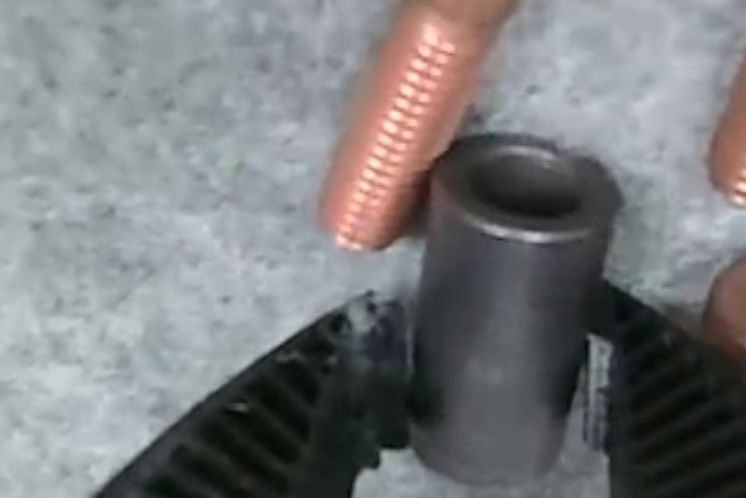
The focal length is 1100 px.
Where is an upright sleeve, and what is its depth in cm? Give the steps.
Pixel: (511, 275)
Edge pixels: (461, 482), (537, 138)
Span in the image = √((537 − 461)² + (482 − 138)²) = 352 px
Real span ≈ 4.1 cm
Depth = focal length × real span / span in the image = 1100 × 4.1 / 352 = 12.8 cm
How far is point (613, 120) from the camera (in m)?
0.127
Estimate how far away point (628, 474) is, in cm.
10.2
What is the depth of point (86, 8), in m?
0.123
